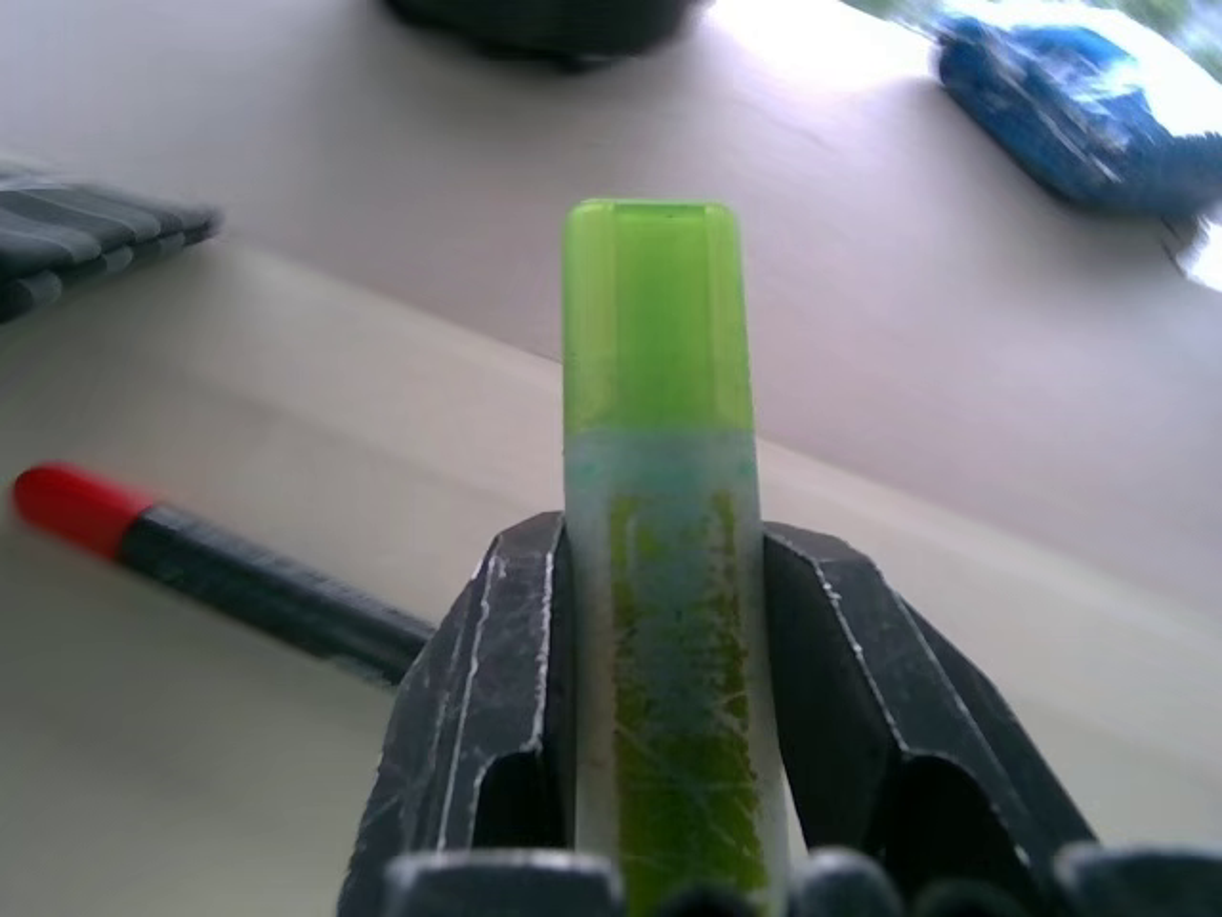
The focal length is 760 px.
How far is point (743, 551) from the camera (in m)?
0.087
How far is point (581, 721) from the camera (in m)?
0.082
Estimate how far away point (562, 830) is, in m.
0.062
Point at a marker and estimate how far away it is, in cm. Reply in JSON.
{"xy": [256, 587], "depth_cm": 16.8}
